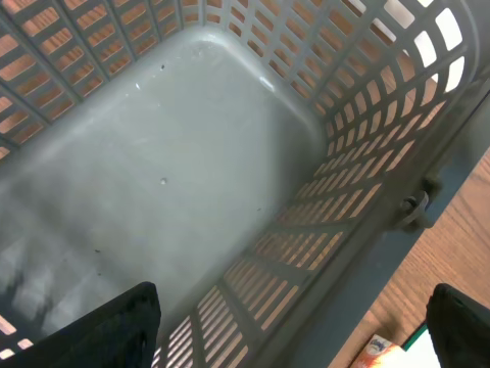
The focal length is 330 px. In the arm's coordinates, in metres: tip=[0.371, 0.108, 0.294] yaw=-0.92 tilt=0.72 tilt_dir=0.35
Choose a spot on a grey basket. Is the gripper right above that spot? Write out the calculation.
Grey basket: at (210, 175)
Going straight down, the gripper lands at: (226, 272)
Offset right in the image ≈ -0.021 m
Offset up in the image ≈ 0.105 m
Image right, in the arm's axes = (cos(yaw), sin(yaw)) = (cos(-0.92), sin(-0.92)) = (0.606, -0.796)
Image up, in the arm's axes = (-sin(yaw), cos(yaw)) = (0.796, 0.606)
Move = offset right × image right + offset up × image up = -0.021 × (0.606, -0.796) + 0.105 × (0.796, 0.606) = (0.071, 0.080) m
Target = tip + move = (0.371, 0.108) + (0.071, 0.080) = (0.442, 0.188) m
Distance to move = √(0.071² + 0.080²) = 0.107 m
Lined up (within 0.02 m)? 0.107 ≥ 0.02, so no
